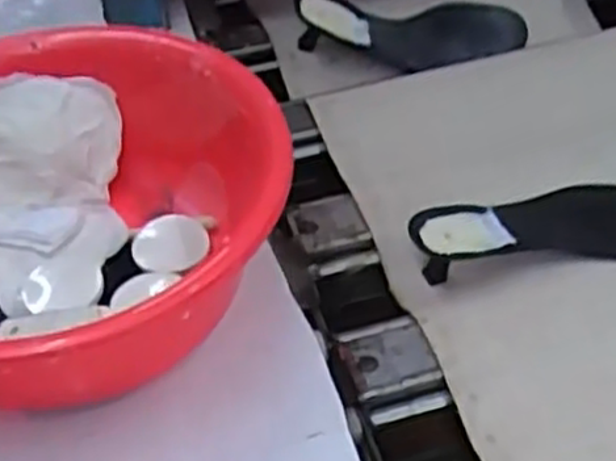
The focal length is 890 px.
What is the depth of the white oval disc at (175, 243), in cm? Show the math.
Opposite edges: (131, 243), (210, 243)
True size: about 5.2 cm
Apparent size = 210 - 131 = 79 px
Distance from the camera = focal length * true size / apparent size = 890 * 5.2 / 79 = 58.6 cm
